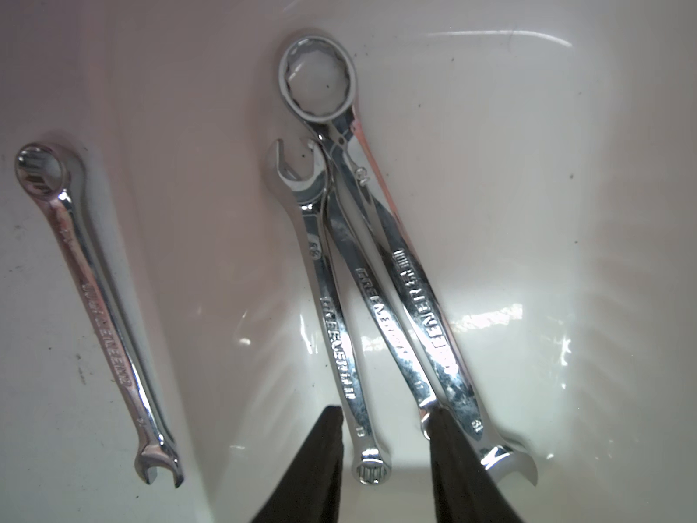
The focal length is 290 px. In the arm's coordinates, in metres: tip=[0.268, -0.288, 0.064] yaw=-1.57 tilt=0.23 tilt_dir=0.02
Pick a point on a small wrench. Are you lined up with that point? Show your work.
Small wrench: pixel (304, 201)
Spot straight below the gripper: (385, 344)
Offset right in the image ≈ -0.034 m
Offset up in the image ≈ 0.064 m
Image right, in the arm's axes = (cos(yaw), sin(yaw)) = (cos(-1.57), sin(-1.57)) = (0.001, -1.000)
Image up, in the arm's axes = (-sin(yaw), cos(yaw)) = (1.000, 0.001)
Move = offset right × image right + offset up × image up = -0.034 × (0.001, -1.000) + 0.064 × (1.000, 0.001) = (0.064, 0.034) m
New position = tip + move = (0.268, -0.288) + (0.064, 0.034) = (0.332, -0.254) m
Length of the move = √(0.064² + 0.034²) = 0.072 m
Lined up (within 0.02 m)? 0.072 ≥ 0.02, so no
